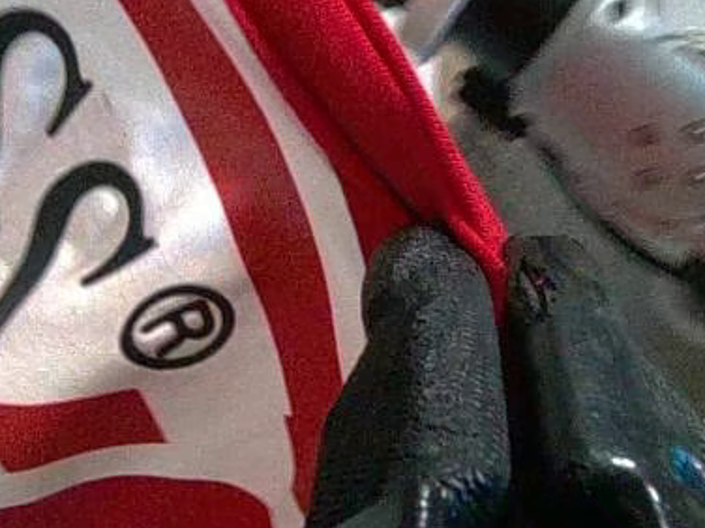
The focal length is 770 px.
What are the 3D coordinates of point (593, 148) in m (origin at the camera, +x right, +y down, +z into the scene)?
(0.062, -0.030, 0.191)

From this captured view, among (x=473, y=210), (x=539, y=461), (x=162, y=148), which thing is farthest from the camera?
(x=162, y=148)

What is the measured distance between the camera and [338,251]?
0.414 feet

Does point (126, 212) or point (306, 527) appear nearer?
point (306, 527)

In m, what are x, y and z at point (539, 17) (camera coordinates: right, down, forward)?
(0.044, -0.059, 0.175)

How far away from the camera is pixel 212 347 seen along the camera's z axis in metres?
0.165

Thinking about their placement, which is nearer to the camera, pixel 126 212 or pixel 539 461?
pixel 539 461

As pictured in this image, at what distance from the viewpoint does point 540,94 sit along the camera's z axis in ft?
0.623

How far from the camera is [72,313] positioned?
0.165 m

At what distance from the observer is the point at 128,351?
16.9 cm

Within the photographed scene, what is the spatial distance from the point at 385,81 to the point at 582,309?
36mm

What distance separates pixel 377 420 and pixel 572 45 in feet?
0.458

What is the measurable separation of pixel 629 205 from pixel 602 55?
42mm

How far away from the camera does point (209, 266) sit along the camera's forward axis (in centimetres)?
15.2

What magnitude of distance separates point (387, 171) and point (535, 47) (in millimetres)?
100

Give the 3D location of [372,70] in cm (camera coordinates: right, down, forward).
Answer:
(0.2, -2.3, 9.0)

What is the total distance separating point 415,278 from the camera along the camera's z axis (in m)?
0.078

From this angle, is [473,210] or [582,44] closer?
[473,210]

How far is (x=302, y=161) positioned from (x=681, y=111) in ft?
0.338

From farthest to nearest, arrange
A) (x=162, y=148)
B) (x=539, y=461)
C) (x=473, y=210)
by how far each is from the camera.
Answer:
(x=162, y=148)
(x=473, y=210)
(x=539, y=461)

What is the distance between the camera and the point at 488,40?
0.184 m

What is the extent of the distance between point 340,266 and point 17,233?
3.07 inches

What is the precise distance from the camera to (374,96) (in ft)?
0.300
